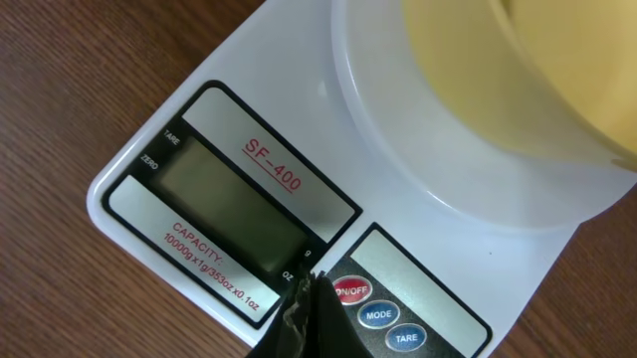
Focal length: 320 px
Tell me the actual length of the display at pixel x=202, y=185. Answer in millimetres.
51 millimetres.
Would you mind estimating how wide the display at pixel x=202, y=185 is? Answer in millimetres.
20 millimetres.
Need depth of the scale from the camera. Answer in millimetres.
110 millimetres.
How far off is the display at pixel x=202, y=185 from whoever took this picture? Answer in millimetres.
107 millimetres.
